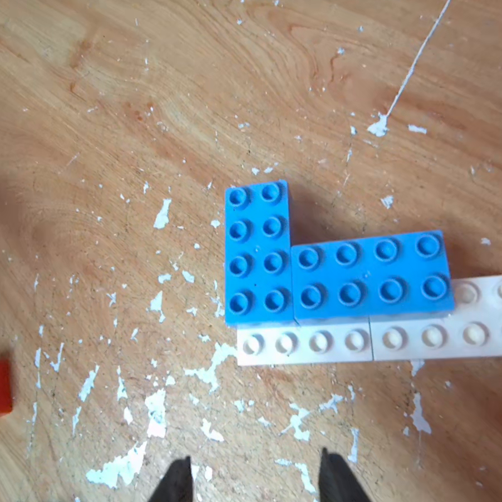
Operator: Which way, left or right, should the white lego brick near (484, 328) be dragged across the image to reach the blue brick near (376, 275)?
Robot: left
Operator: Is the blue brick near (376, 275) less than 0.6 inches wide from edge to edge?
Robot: no
